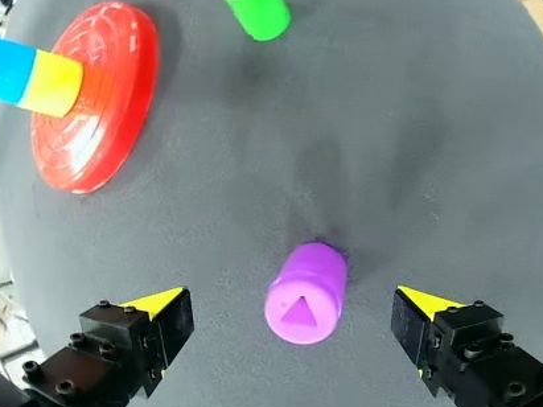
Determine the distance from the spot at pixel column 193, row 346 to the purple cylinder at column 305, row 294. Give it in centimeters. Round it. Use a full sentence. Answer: The real-world distance between the spot at pixel column 193, row 346 and the purple cylinder at column 305, row 294 is approximately 14 centimeters.
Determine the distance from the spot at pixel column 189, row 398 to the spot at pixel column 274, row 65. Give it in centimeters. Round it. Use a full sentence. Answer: The real-world distance between the spot at pixel column 189, row 398 and the spot at pixel column 274, row 65 is approximately 28 centimeters.
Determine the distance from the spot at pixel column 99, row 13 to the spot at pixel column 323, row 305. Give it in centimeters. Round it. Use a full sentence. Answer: The real-world distance between the spot at pixel column 99, row 13 and the spot at pixel column 323, row 305 is approximately 28 centimeters.
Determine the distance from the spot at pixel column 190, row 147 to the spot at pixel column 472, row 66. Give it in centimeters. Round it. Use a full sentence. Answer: The real-world distance between the spot at pixel column 190, row 147 and the spot at pixel column 472, row 66 is approximately 18 centimeters.
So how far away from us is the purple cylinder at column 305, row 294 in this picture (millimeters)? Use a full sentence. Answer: Relative to the camera, the purple cylinder at column 305, row 294 sits at a depth of 101 millimeters.
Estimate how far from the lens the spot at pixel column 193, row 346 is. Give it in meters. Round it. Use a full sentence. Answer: In camera coordinates, the spot at pixel column 193, row 346 has a depth of 0.19 meters.
